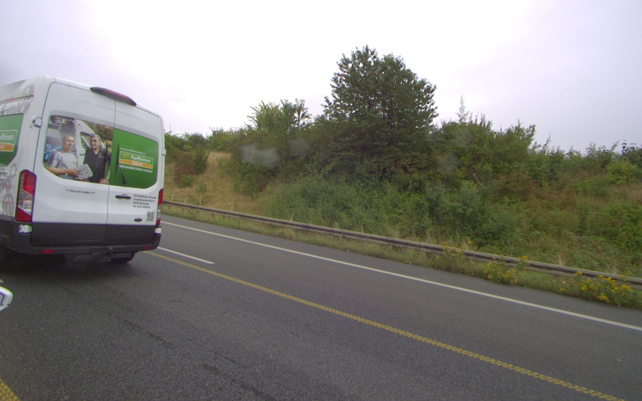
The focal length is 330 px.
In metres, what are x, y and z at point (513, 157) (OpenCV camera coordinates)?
(10.38, -2.72, 17.96)

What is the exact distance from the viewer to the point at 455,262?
1110cm

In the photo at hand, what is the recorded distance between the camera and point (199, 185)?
27.4 m

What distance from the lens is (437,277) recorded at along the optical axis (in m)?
9.57

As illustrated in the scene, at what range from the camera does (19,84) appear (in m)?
4.71

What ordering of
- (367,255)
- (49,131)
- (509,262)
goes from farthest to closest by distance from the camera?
1. (367,255)
2. (509,262)
3. (49,131)

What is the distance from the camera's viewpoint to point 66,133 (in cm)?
426

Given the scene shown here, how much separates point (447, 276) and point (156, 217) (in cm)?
827

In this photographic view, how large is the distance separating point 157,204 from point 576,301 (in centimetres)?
1026

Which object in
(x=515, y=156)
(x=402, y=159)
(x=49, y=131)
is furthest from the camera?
(x=402, y=159)

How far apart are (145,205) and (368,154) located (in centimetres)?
1732

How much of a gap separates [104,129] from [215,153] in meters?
31.2

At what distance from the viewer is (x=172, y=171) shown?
18.4ft

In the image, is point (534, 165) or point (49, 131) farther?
point (534, 165)

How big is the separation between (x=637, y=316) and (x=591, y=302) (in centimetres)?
125

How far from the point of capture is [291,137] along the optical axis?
25506 millimetres

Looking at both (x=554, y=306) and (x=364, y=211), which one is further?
(x=364, y=211)

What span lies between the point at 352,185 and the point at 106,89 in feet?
53.7

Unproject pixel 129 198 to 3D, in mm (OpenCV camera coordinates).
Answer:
(-2856, -155, 4886)

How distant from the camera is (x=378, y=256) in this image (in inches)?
494

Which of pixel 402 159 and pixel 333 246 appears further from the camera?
pixel 402 159

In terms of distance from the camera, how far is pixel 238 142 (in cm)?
2752

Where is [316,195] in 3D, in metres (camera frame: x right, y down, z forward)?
(-0.38, -0.81, 19.68)
